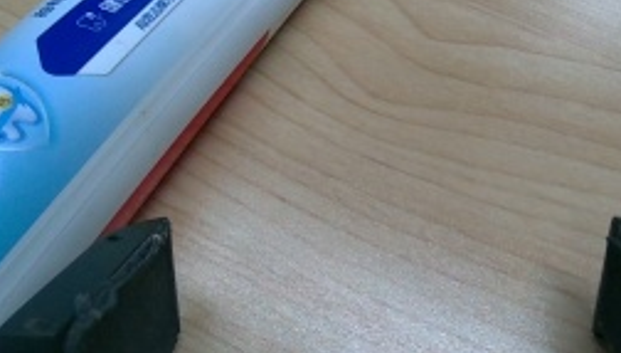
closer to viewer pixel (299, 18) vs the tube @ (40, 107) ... The tube @ (40, 107).
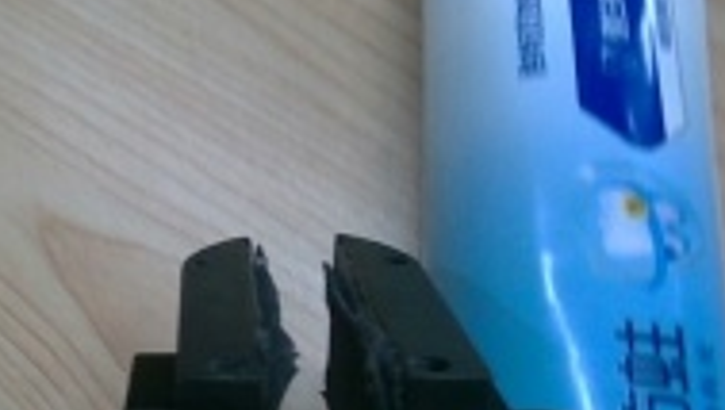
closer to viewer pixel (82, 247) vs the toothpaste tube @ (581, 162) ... The toothpaste tube @ (581, 162).
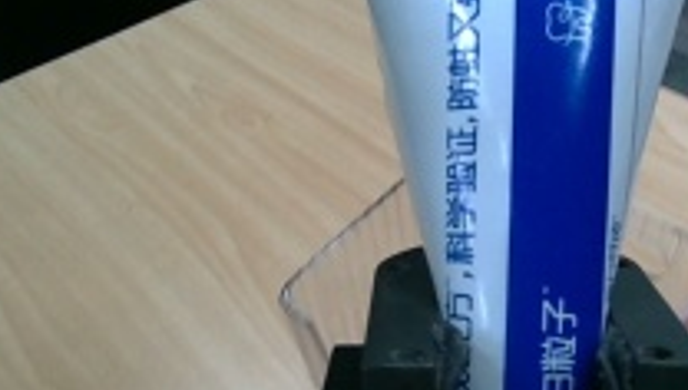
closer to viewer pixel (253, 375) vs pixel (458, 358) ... Pixel (458, 358).
